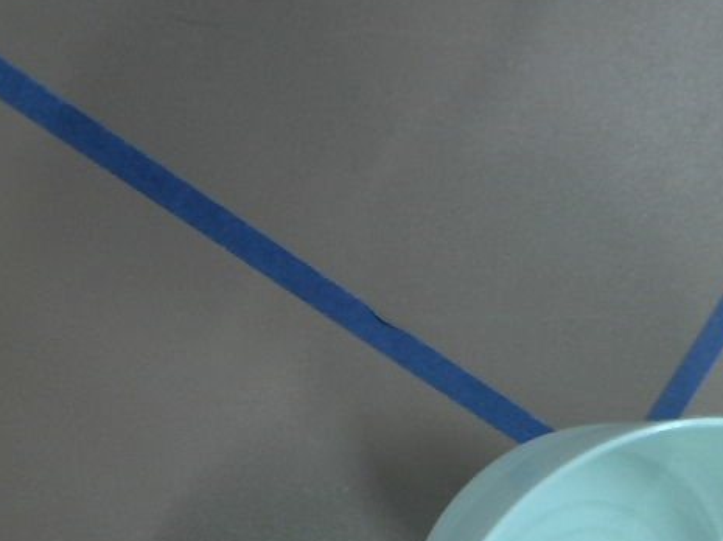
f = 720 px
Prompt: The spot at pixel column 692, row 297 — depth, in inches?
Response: The depth is 9.2 in.

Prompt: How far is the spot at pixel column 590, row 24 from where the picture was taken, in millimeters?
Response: 227 mm.

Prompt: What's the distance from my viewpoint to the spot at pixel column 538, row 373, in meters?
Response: Its depth is about 0.228 m.

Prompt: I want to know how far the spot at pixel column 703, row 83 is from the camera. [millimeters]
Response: It's 232 mm away.

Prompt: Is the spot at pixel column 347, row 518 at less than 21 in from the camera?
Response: Yes

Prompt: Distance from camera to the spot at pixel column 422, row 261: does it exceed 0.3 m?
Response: No

